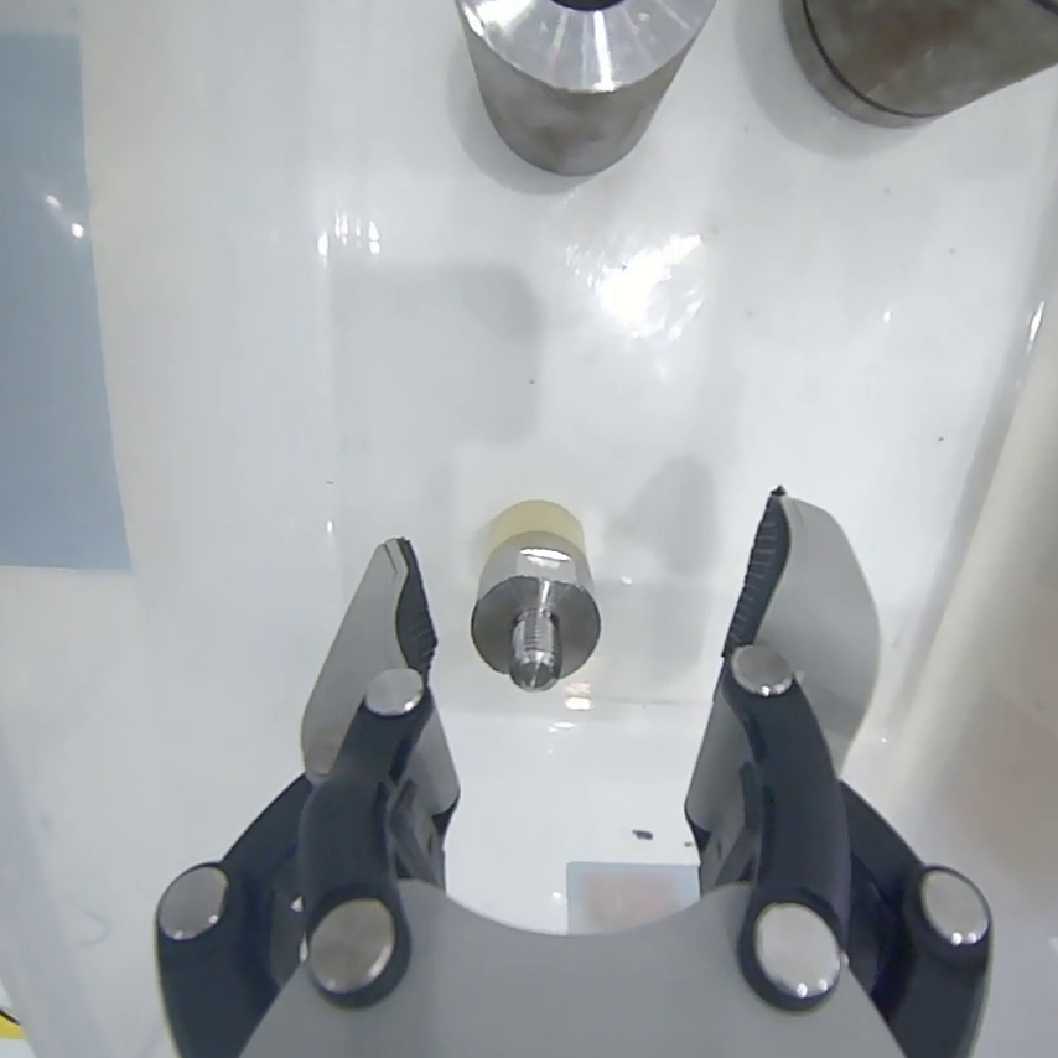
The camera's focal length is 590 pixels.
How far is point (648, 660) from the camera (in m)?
0.172
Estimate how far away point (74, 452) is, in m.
0.137
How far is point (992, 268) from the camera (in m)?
0.138
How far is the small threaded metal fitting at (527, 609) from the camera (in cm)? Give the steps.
True size ≈ 2.4 cm
Edges: (470, 623), (592, 594)
Size in pixels = √((592 - 470)² + (623 - 594)²) = 125 px
Depth = focal length · true size / size in pixels = 590 · 2.4 / 125 = 11.3 cm
